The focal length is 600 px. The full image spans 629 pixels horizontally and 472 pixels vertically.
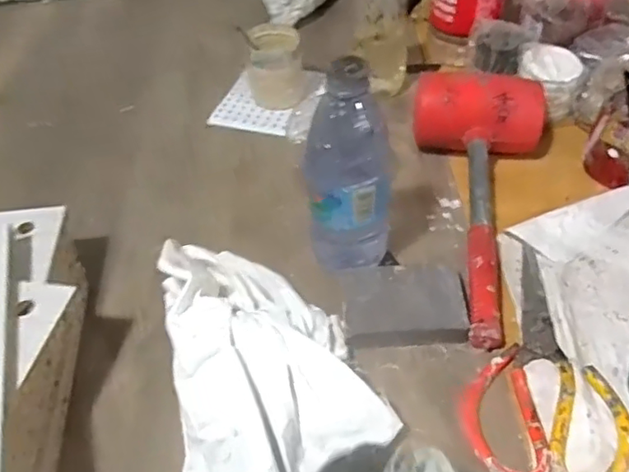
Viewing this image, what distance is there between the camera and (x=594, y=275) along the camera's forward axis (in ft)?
1.70

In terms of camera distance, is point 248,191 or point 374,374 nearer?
point 374,374

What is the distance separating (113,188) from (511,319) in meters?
0.40

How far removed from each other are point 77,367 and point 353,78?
30.9 cm

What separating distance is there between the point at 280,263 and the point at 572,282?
26.2 cm

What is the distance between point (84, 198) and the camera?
0.60m

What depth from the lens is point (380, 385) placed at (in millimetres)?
461

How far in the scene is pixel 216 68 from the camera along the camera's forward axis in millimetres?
778

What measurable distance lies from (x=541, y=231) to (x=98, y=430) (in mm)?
408

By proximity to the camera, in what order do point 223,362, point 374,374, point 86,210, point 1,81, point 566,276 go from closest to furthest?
point 223,362 → point 374,374 → point 566,276 → point 86,210 → point 1,81

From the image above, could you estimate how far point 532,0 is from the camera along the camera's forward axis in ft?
2.26

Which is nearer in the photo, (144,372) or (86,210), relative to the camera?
(144,372)

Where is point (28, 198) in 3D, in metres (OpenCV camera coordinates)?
(-0.272, -0.035, 0.592)

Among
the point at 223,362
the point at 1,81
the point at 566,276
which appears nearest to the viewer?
the point at 223,362

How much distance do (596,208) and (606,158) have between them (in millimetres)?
54

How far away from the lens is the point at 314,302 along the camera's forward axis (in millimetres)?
521

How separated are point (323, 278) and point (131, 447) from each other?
210 mm

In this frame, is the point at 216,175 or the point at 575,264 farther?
the point at 216,175

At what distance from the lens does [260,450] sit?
398 mm

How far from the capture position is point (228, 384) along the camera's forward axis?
417 millimetres

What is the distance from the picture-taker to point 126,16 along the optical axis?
2.881 ft

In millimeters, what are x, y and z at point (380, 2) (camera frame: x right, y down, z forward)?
(70, -242, 634)

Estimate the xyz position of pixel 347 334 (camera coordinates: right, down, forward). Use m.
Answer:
(0.027, 0.080, 0.482)
